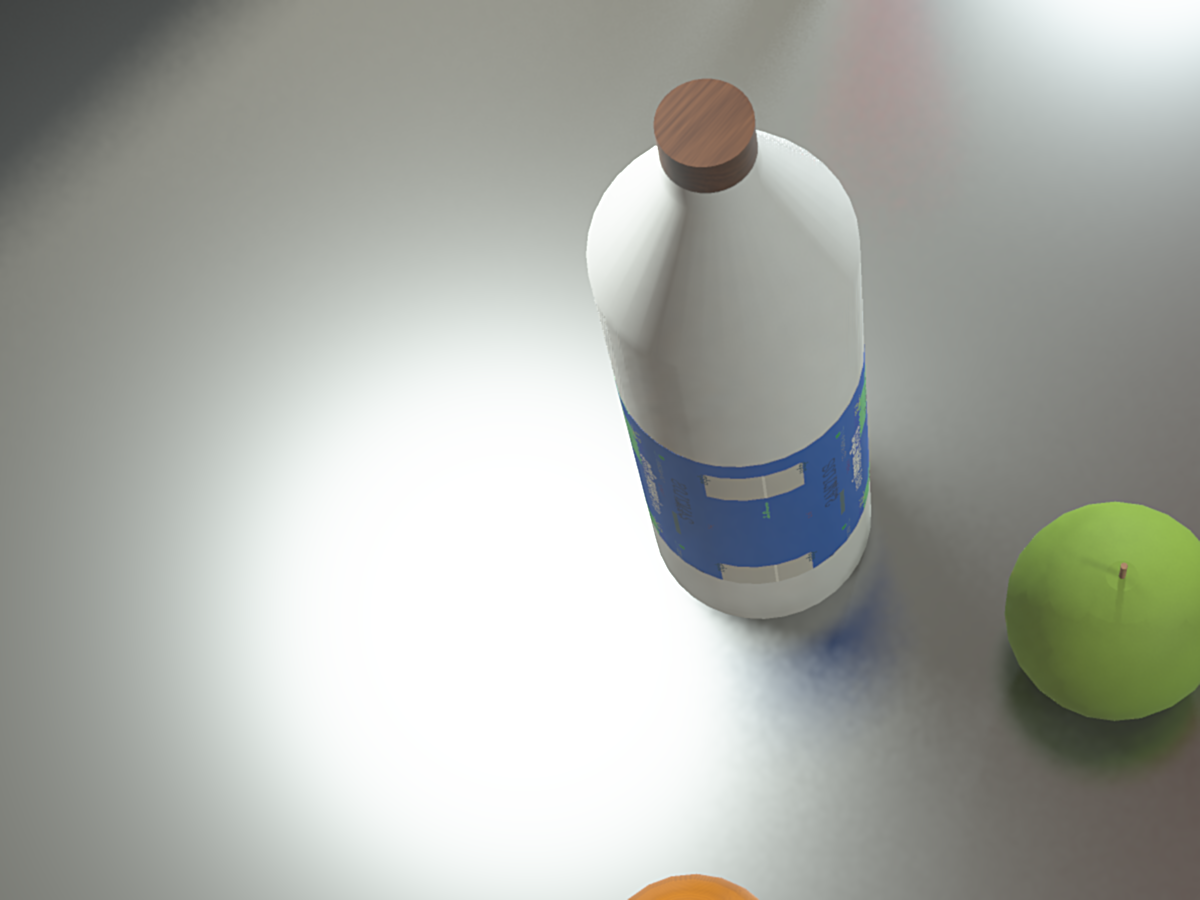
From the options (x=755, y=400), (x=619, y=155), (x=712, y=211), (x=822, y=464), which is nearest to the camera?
(x=712, y=211)

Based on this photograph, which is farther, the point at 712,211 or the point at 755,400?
the point at 755,400

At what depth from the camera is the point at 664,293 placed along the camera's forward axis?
0.800 meters

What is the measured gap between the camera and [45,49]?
3.840 feet

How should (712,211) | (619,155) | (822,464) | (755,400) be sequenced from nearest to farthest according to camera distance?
1. (712,211)
2. (755,400)
3. (822,464)
4. (619,155)

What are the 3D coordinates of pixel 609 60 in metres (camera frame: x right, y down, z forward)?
(0.004, -0.171, 1.135)

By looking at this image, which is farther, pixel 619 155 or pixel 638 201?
pixel 619 155

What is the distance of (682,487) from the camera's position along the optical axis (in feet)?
3.002

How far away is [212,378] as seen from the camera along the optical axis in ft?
3.590

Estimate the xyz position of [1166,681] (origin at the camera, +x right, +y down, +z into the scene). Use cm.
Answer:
(20.6, 8.4, 94.0)

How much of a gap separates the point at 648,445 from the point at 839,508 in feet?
0.303

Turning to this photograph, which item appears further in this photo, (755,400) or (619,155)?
(619,155)

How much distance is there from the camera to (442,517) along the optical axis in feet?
3.468

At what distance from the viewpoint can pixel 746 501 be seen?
911mm

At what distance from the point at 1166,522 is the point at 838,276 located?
212 millimetres

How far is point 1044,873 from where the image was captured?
0.972 meters

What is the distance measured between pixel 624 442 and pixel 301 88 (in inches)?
9.02

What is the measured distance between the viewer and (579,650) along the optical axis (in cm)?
102.8

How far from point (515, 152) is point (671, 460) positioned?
0.882ft

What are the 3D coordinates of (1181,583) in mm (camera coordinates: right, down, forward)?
(211, 48, 937)

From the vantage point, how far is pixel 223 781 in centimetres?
102.3

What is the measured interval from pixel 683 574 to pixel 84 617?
9.79 inches

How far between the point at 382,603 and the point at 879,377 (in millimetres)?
223
